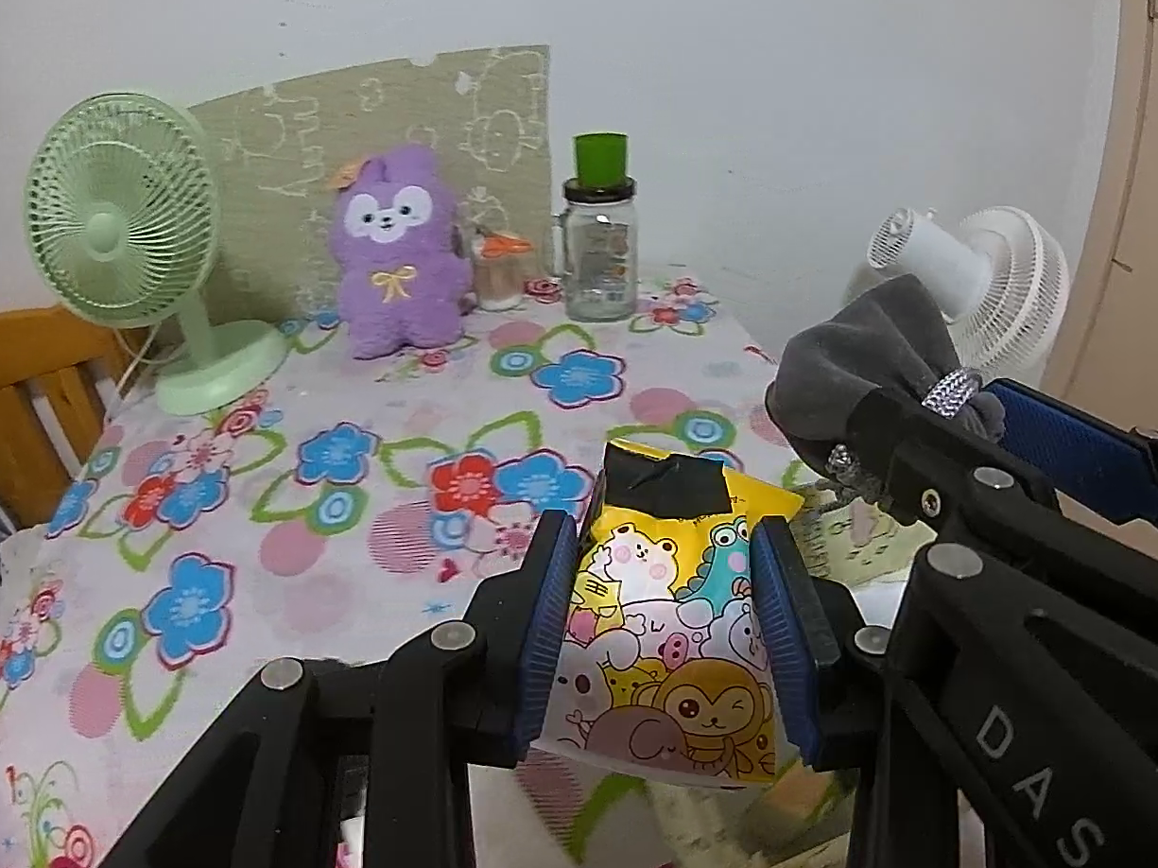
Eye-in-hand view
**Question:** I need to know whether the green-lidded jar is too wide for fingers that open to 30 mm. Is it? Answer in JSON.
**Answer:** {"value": true}

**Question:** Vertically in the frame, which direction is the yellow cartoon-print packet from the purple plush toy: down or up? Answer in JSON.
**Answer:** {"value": "down"}

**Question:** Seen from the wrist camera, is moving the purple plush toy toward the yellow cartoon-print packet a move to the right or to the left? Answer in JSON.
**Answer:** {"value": "right"}

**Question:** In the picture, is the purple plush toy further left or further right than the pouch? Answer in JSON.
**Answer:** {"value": "left"}

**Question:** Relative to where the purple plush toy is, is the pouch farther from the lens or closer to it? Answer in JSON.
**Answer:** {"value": "closer"}

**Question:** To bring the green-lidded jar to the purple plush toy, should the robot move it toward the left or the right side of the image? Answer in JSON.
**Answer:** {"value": "left"}

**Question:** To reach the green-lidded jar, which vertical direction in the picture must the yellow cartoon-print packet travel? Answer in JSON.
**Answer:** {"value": "up"}

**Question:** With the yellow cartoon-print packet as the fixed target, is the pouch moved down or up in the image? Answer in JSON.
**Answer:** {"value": "down"}

